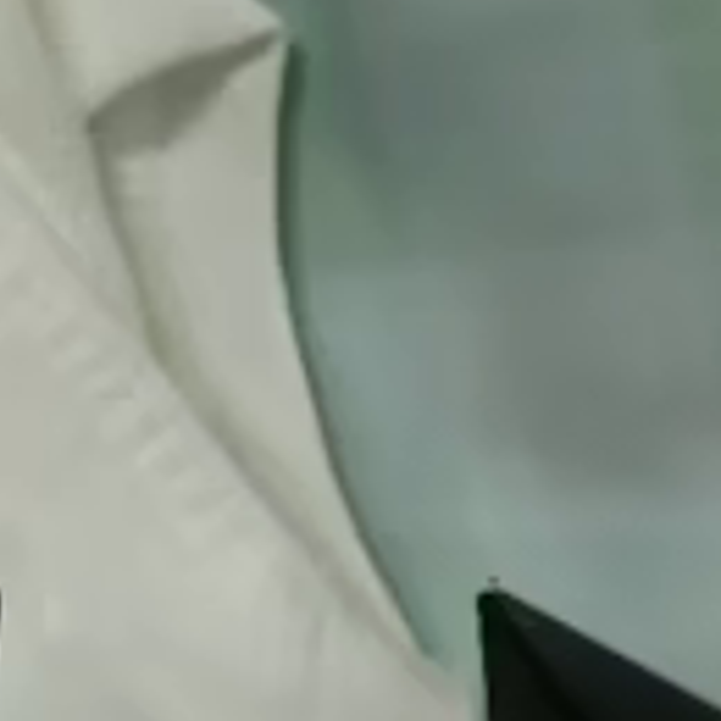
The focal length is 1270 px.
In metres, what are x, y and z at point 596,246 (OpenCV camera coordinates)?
(0.032, -0.015, 0.177)

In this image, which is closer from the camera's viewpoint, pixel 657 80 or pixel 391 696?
pixel 657 80

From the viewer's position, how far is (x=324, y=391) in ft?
0.68

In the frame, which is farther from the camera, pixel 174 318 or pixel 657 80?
pixel 174 318

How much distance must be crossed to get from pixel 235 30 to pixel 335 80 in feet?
0.06

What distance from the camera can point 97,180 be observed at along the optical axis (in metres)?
0.21

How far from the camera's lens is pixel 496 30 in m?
0.17

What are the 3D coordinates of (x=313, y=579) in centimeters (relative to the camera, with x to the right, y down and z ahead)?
(-0.8, 3.7, 21.6)

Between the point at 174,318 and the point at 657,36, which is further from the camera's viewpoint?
the point at 174,318

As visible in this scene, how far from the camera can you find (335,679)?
0.22 meters

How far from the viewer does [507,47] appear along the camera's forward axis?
0.574 ft

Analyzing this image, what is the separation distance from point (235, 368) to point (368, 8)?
6.4 cm

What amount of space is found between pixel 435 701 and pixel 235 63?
10.8 centimetres

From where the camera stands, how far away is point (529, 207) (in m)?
0.18

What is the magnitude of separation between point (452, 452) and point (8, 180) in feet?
0.31

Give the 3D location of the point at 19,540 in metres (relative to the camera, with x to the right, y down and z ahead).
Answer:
(-0.069, 0.037, 0.251)

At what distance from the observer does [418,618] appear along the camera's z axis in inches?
8.31

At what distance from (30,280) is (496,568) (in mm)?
97

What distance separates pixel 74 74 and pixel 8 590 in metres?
0.11

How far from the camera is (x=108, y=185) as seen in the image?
0.21 meters

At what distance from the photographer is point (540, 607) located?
0.650ft
